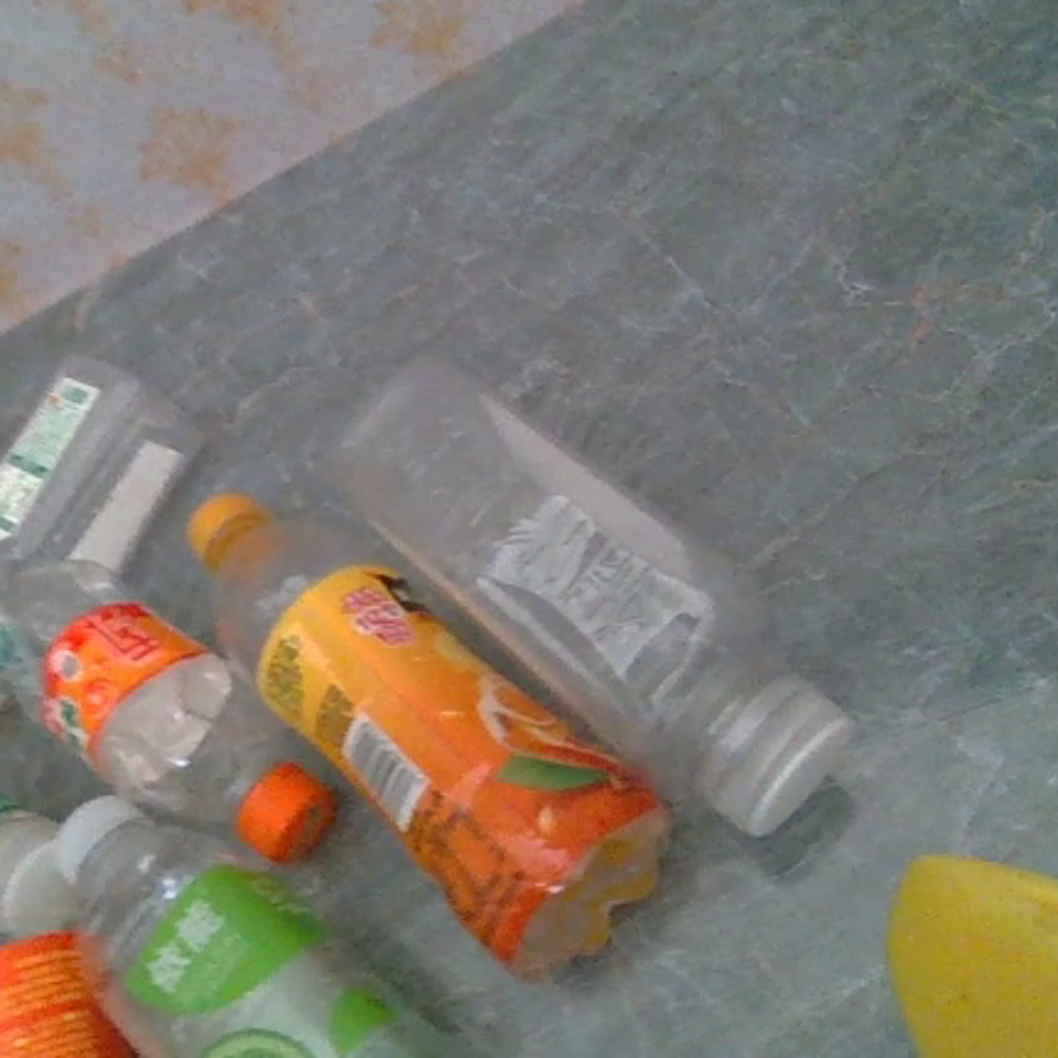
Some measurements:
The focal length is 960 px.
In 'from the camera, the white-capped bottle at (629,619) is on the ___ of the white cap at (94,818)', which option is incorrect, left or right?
left
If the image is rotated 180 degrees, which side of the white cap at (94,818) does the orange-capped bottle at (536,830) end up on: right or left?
left
